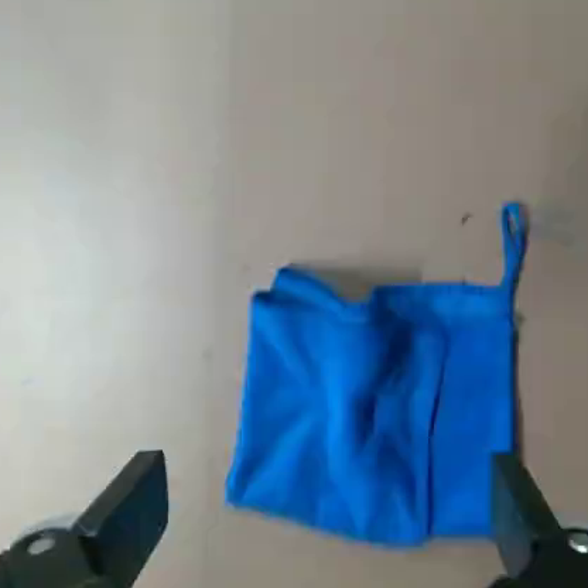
The small bright blue dishcloth lies roughly 14.1 centimetres from the fingertips.
